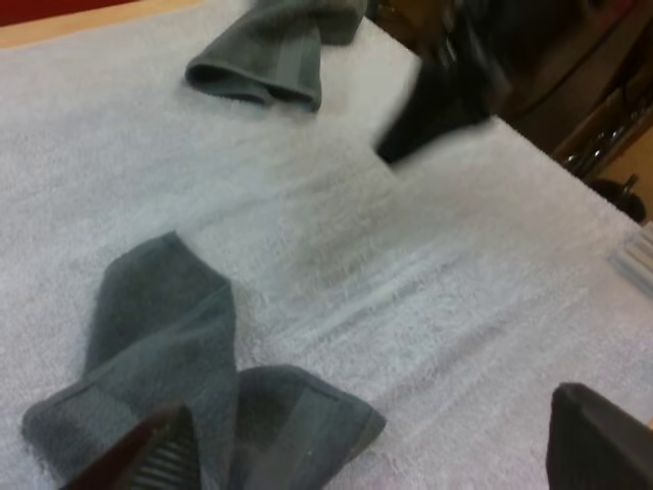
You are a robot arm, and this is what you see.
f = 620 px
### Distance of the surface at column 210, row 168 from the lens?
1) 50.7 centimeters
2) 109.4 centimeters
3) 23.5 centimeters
1) 50.7 centimeters

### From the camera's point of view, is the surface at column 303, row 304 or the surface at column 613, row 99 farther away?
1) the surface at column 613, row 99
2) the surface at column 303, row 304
1) the surface at column 613, row 99

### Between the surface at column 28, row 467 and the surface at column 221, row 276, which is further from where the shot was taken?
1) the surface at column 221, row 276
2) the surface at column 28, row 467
1) the surface at column 221, row 276

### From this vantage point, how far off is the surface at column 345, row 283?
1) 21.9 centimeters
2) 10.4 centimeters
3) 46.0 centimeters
3) 46.0 centimeters

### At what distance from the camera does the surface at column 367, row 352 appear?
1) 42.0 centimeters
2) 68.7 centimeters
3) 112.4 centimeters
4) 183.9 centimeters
1) 42.0 centimeters

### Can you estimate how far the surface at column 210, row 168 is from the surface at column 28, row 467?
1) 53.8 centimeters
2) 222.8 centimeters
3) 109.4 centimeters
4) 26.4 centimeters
4) 26.4 centimeters

